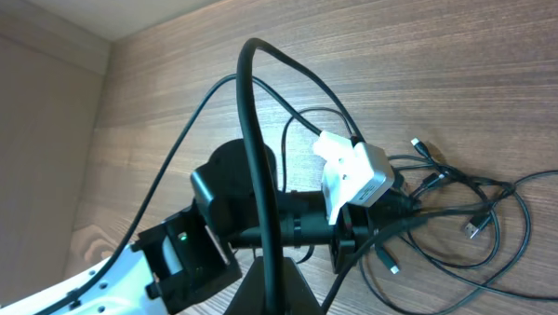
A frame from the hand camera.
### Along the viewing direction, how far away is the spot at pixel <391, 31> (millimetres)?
It's 406 millimetres away.

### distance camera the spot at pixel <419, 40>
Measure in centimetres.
Around 38 centimetres.

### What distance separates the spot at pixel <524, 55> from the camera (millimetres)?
315 millimetres from the camera.

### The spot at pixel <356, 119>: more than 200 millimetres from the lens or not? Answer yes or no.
Yes.

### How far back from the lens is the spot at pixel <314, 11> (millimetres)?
Maybe 488 millimetres.

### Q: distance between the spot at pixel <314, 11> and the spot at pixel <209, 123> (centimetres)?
They're about 28 centimetres apart.

